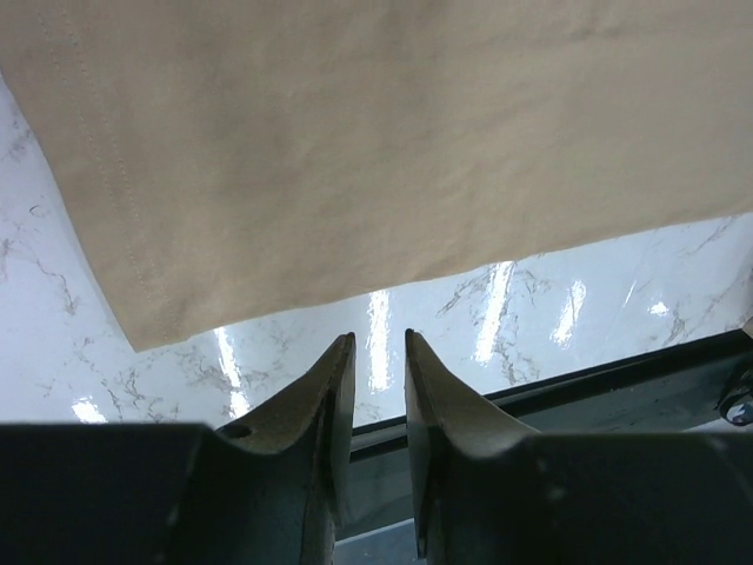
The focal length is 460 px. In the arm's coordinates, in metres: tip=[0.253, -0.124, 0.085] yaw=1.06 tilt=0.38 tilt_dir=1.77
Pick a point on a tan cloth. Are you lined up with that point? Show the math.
Tan cloth: pixel (257, 158)
Going straight down, the gripper lands at: (329, 228)
Offset right in the picture ≈ -0.027 m
Offset up in the picture ≈ 0.035 m
Picture right, in the arm's axes = (cos(yaw), sin(yaw)) = (cos(1.06), sin(1.06)) = (0.489, 0.872)
Picture up, in the arm's axes = (-sin(yaw), cos(yaw)) = (-0.872, 0.489)
Move = offset right * picture right + offset up * picture up = -0.027 * (0.489, 0.872) + 0.035 * (-0.872, 0.489) = (-0.044, -0.006) m
Target = tip + move = (0.253, -0.124) + (-0.044, -0.006) = (0.209, -0.130) m
Distance to move = sqrt((-0.044)^2 + (-0.006)^2) = 0.044 m
Lined up (within 0.02 m)? 0.044 >= 0.02, so no
